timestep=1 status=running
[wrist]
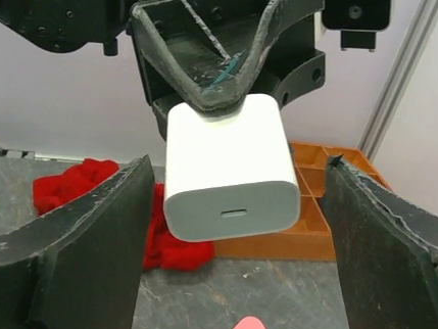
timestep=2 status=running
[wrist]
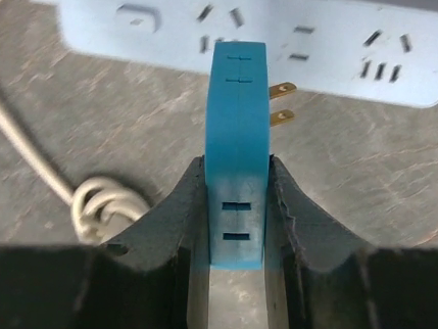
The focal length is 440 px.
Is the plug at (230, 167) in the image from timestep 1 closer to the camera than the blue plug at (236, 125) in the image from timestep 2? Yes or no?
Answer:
No.
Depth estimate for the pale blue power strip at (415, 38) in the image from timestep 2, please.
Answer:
~0.177 m.
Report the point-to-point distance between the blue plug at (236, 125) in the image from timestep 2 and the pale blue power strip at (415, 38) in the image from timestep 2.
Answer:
~0.101 m.
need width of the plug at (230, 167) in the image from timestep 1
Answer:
~0.040 m.
